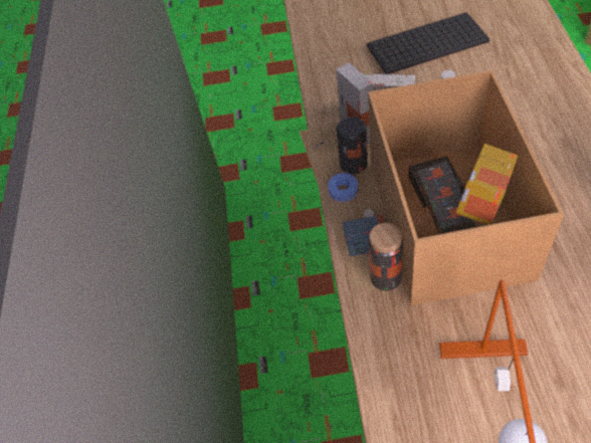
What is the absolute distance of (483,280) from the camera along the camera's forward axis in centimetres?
119.8

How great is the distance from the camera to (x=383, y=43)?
5.539ft

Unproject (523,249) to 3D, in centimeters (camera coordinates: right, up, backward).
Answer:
(41.4, -5.1, -112.8)

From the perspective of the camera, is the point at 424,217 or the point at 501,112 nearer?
the point at 501,112

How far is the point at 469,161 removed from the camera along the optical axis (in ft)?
4.691

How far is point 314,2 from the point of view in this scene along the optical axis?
1.857 metres

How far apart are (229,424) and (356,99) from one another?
96.1 centimetres

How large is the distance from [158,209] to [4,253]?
0.689m

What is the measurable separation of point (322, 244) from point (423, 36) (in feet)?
3.013

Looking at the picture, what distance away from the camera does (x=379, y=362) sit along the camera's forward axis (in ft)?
3.850

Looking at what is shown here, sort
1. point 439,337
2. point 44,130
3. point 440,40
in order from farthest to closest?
point 440,40
point 439,337
point 44,130

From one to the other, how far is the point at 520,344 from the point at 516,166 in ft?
1.138

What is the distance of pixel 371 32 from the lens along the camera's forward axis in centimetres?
174.8

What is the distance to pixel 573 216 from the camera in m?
1.313

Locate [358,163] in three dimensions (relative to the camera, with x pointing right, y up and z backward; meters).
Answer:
(0.141, 0.130, -1.419)

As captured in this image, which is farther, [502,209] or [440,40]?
[440,40]

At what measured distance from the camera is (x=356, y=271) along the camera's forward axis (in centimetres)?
129.5
